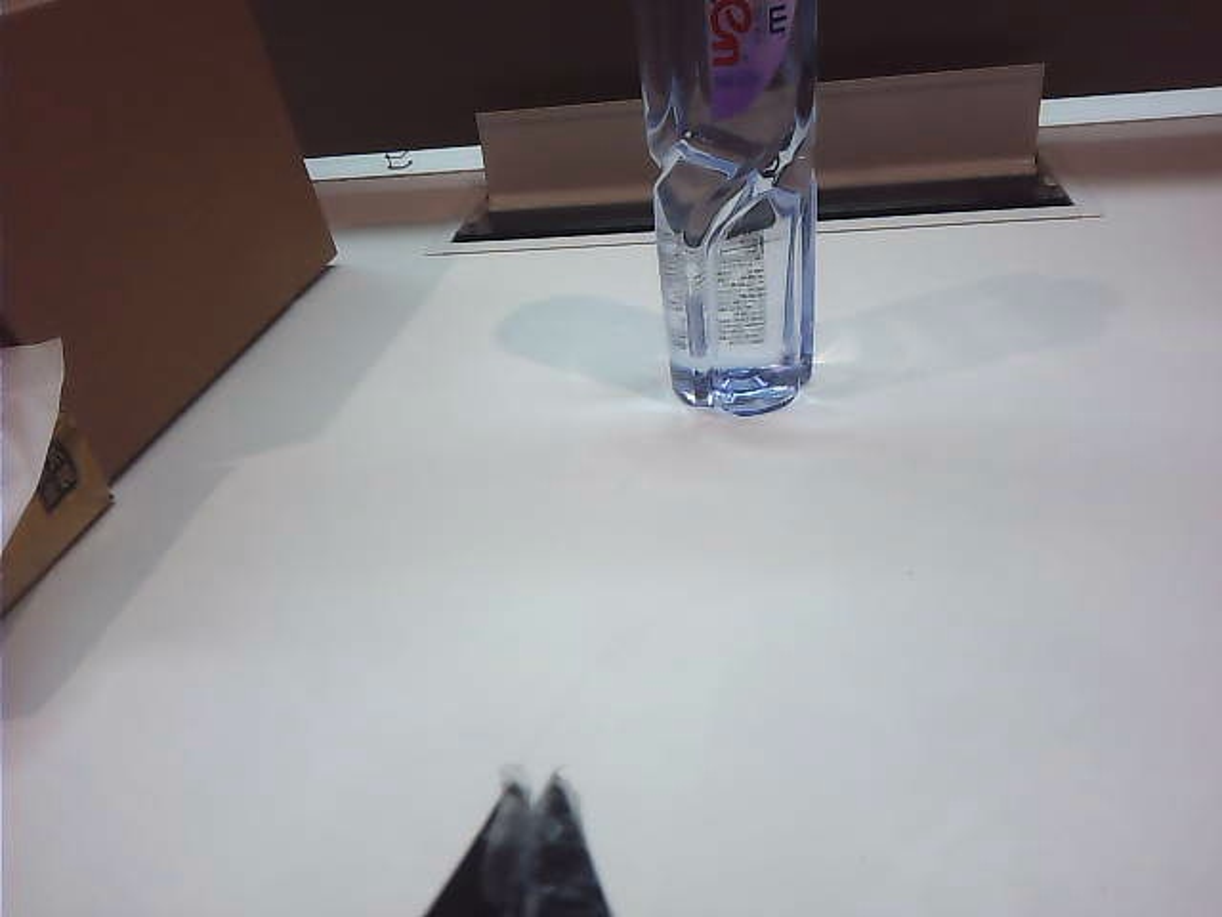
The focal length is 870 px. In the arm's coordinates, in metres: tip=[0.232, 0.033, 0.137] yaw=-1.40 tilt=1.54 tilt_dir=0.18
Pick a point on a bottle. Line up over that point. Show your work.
Bottle: pixel (737, 211)
Where the gripper would land: below the image
Gap right in the image ≈ 0.043 m
Gap up in the image ≈ 0.255 m
Image right, in the arm's axes = (cos(yaw), sin(yaw)) = (cos(-1.40), sin(-1.40)) = (0.170, -0.985)
Image up, in the arm's axes = (-sin(yaw), cos(yaw)) = (0.985, 0.170)
Move = gap right × image right + gap up × image up = 0.043 × (0.170, -0.985) + 0.255 × (0.985, 0.170) = (0.258, 0.001) m
New position = tip + move = (0.232, 0.033) + (0.258, 0.001) = (0.490, 0.034) m
Length of the move = √(0.258² + 0.001²) = 0.258 m
Already lined up (within 0.02 m)? 0.258 ≥ 0.02, so no
